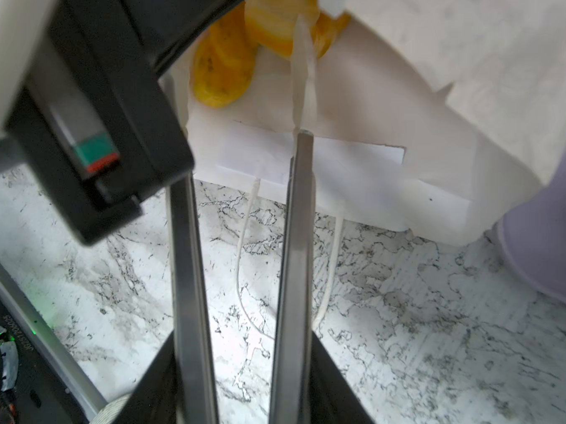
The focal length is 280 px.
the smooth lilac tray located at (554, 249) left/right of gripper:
right
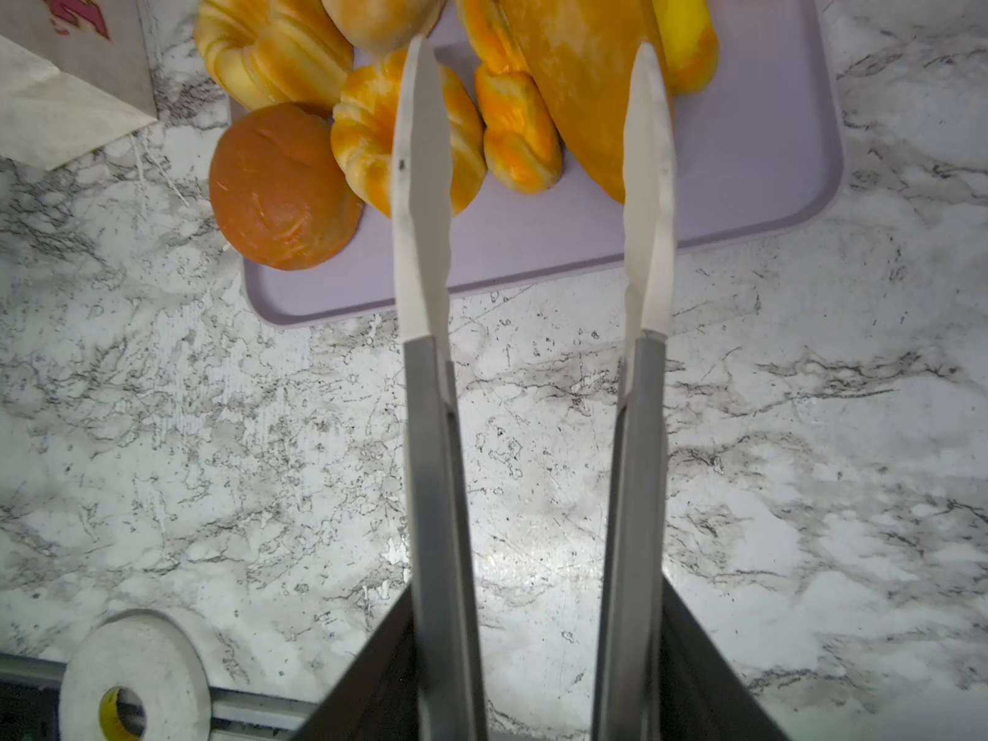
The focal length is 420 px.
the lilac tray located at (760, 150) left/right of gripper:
right
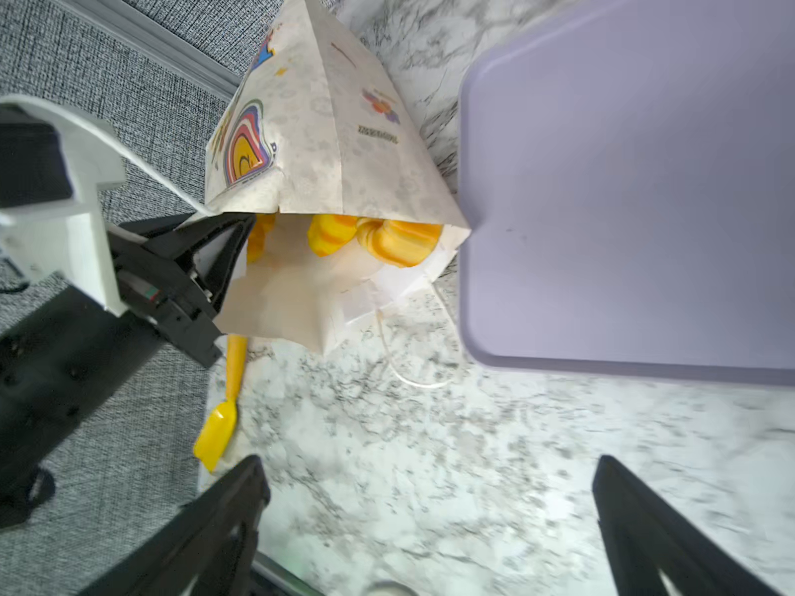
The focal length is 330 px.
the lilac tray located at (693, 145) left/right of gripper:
right
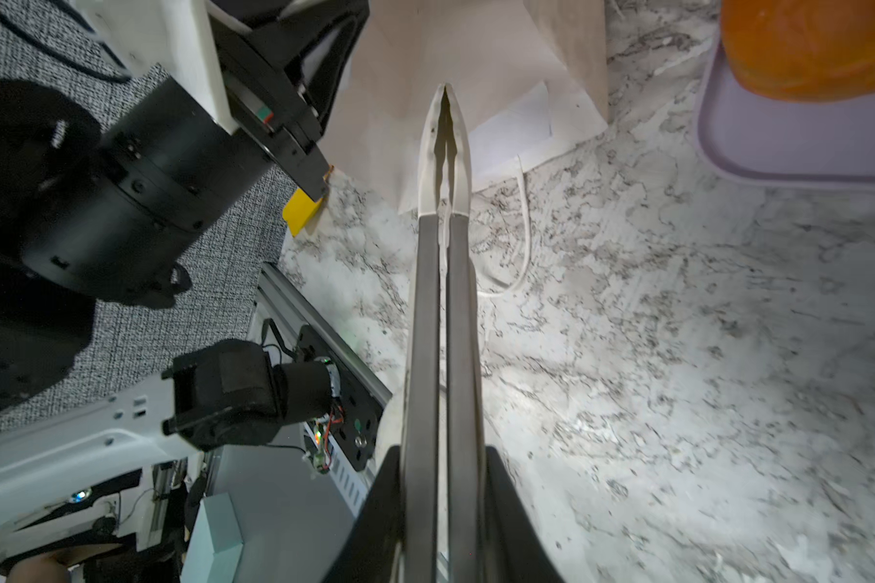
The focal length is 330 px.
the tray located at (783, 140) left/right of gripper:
right
